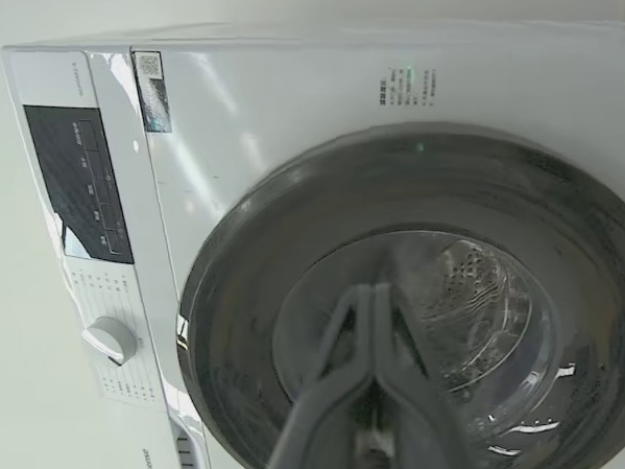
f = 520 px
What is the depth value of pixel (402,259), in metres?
0.532m

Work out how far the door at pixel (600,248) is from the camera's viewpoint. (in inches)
16.4in

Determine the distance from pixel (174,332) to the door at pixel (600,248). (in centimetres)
42.5cm

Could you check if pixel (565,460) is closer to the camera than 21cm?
Nope

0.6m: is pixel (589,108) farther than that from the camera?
Nope

